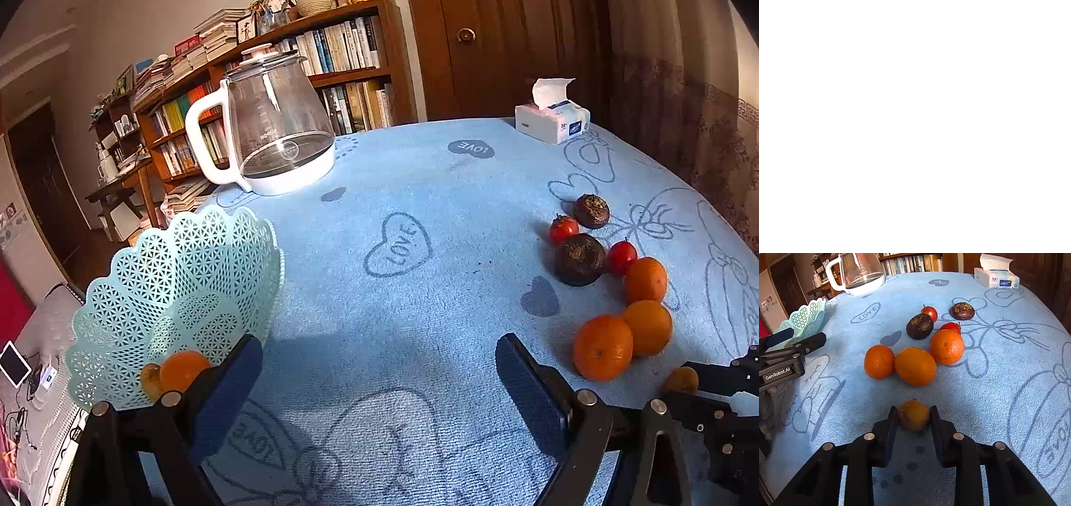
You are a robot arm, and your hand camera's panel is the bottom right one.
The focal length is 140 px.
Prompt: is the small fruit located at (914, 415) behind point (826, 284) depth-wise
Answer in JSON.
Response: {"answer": false}

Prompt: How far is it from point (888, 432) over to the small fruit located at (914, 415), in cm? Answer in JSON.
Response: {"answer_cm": 3.0}

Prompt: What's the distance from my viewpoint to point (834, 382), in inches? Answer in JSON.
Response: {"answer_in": 6.6}

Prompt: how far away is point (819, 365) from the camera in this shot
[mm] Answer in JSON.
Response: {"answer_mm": 195}

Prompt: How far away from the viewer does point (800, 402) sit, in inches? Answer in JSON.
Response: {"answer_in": 6.0}

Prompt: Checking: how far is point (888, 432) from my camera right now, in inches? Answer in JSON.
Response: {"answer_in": 3.4}

